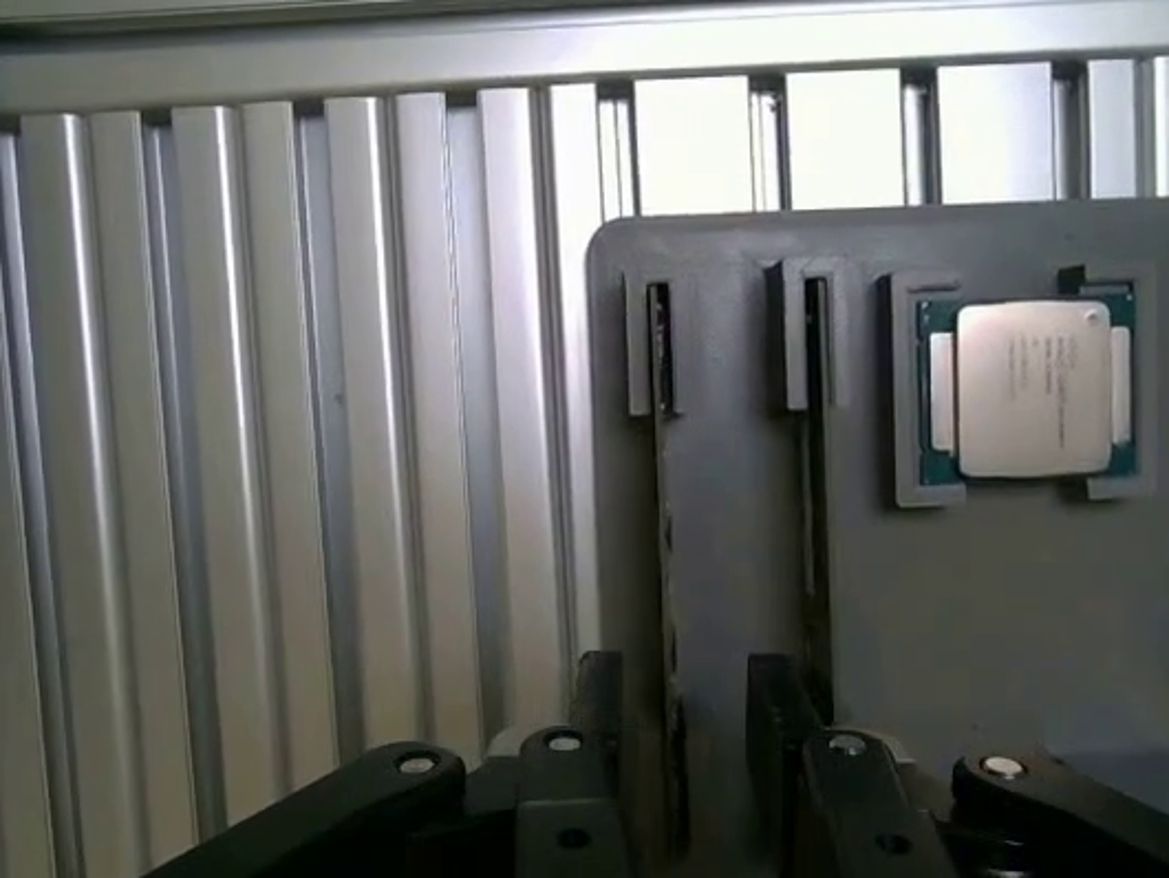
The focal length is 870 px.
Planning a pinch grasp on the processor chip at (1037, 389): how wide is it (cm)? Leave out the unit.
4.0
